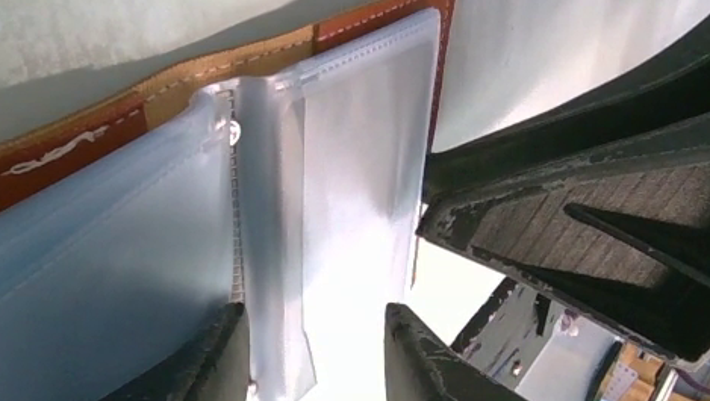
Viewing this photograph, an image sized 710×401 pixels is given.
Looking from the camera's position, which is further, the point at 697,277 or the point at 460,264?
the point at 460,264

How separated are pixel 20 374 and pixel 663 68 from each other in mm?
175

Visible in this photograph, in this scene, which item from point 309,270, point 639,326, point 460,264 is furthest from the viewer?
point 460,264

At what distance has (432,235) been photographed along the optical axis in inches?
6.82

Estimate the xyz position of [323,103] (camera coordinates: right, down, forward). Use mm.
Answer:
(-7, -20, 135)

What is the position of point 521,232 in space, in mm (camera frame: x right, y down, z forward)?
(43, 8, 172)

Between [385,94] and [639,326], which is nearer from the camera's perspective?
[385,94]

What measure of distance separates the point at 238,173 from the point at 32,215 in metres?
0.046

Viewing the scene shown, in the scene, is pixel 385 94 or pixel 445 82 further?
pixel 445 82

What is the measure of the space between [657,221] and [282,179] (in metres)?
0.101

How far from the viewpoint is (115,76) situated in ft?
0.339

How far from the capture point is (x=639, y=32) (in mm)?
369

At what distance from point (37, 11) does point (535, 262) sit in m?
0.134

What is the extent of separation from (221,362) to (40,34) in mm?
57

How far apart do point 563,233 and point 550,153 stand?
2.7 centimetres

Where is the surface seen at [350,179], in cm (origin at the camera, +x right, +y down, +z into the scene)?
(-0.1, -0.5, 15.5)

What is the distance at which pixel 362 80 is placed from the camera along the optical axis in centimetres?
14.4

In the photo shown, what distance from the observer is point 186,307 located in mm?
124

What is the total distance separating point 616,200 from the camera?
0.168m

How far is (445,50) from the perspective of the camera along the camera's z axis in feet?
0.608

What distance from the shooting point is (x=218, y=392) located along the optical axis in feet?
0.332

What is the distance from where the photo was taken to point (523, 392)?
0.468m

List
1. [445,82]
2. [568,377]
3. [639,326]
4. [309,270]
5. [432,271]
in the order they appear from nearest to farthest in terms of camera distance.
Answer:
1. [309,270]
2. [639,326]
3. [445,82]
4. [432,271]
5. [568,377]
